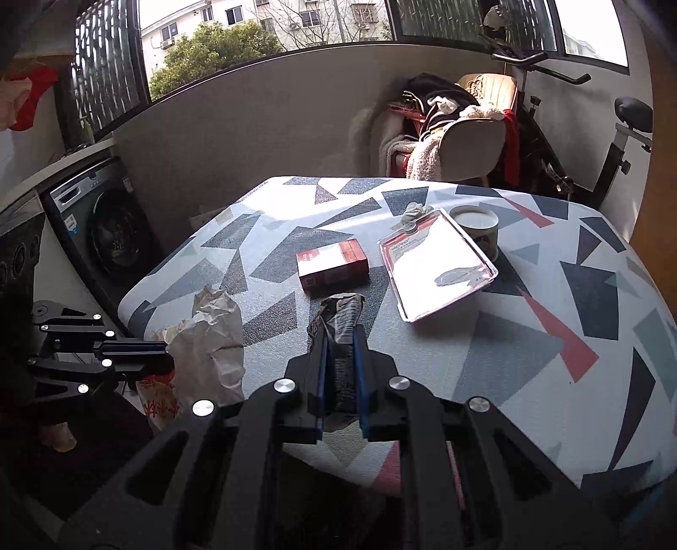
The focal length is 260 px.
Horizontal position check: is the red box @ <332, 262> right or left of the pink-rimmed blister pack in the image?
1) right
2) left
2
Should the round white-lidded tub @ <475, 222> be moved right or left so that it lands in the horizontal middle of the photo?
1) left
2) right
1
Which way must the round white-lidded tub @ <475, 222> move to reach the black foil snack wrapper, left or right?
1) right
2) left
2
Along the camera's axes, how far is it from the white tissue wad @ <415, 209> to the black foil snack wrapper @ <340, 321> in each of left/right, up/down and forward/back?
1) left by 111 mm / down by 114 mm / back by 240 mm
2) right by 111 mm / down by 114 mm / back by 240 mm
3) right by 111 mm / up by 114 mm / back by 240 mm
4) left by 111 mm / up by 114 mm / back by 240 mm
1
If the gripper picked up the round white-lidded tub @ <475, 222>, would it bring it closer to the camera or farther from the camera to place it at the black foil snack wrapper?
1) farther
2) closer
2
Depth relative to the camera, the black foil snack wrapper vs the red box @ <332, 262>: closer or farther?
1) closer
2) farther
1
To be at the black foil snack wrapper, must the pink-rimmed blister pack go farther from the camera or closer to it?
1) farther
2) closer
2
